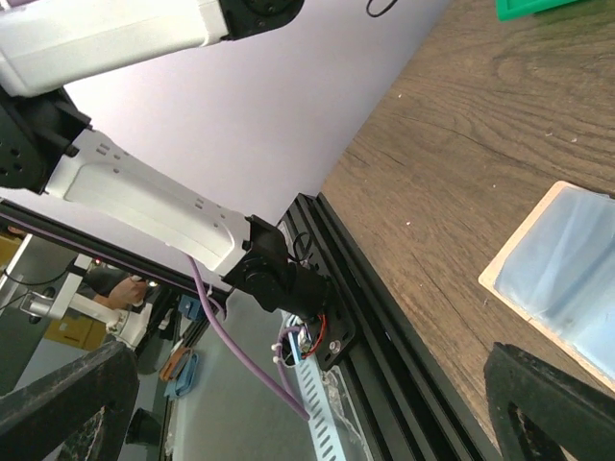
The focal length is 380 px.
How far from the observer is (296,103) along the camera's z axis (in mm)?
684

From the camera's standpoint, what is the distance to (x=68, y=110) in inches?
13.49

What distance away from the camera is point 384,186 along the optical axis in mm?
520

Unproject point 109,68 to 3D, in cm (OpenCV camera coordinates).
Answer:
(-15.3, -12.6, 29.0)

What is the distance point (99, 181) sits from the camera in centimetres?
33.8

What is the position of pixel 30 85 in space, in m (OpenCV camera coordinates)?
(-0.213, -0.112, 0.287)

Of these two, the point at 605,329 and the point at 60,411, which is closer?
the point at 60,411

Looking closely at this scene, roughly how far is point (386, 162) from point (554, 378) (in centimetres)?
49.2

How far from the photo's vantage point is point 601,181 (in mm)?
279

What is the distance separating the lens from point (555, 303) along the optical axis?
25.3 cm

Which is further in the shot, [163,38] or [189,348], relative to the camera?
[189,348]

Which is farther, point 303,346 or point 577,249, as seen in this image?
point 303,346

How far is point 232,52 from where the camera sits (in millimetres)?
626

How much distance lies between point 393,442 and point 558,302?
181 mm

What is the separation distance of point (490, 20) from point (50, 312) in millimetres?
977

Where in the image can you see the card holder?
(567, 274)

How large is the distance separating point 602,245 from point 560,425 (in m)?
0.236

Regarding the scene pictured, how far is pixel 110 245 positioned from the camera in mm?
743
